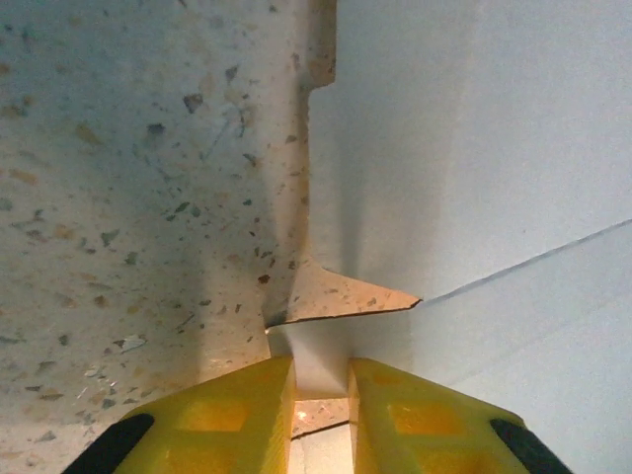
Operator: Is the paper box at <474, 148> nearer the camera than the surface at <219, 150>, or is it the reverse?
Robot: The surface at <219, 150>.
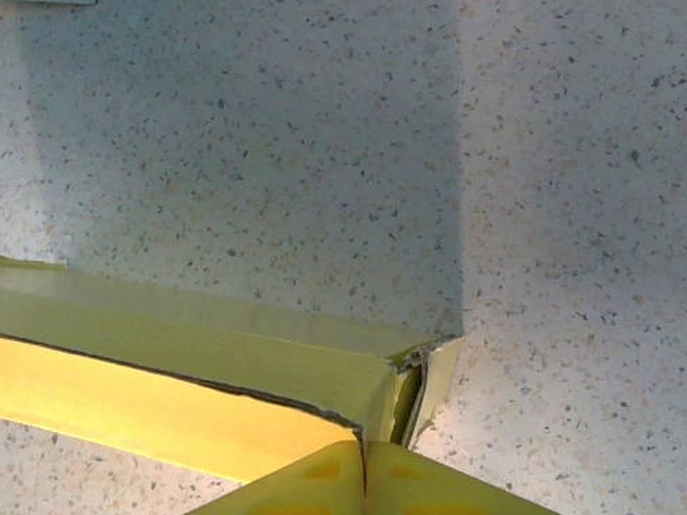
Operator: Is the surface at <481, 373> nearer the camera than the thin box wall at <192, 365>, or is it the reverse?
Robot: The thin box wall at <192, 365>.
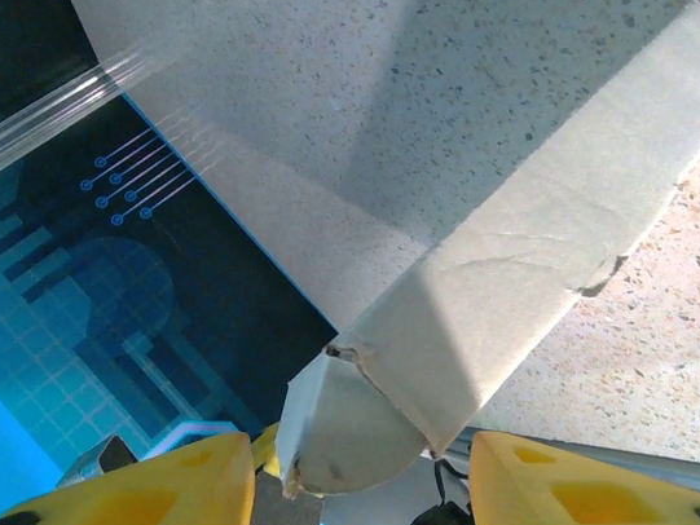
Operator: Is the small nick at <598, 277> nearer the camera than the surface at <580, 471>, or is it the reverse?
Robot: The surface at <580, 471>.
